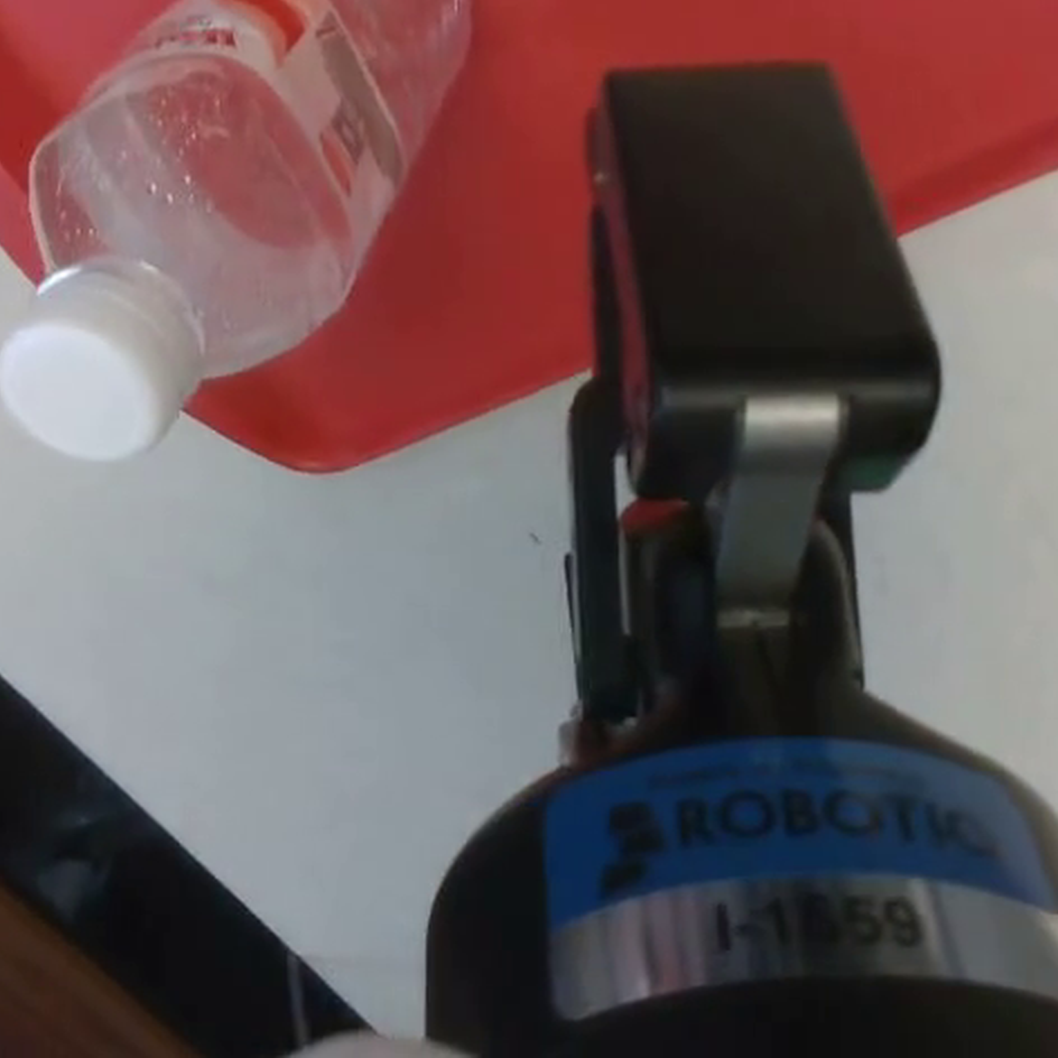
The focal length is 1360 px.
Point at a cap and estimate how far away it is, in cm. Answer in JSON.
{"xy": [99, 368], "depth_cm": 24.0}
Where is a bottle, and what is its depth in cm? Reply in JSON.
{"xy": [214, 193], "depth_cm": 26.4}
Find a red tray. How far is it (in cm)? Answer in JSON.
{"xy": [982, 84], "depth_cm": 40.1}
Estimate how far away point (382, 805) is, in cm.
67.9
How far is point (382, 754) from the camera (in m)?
0.653
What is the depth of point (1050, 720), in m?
0.559
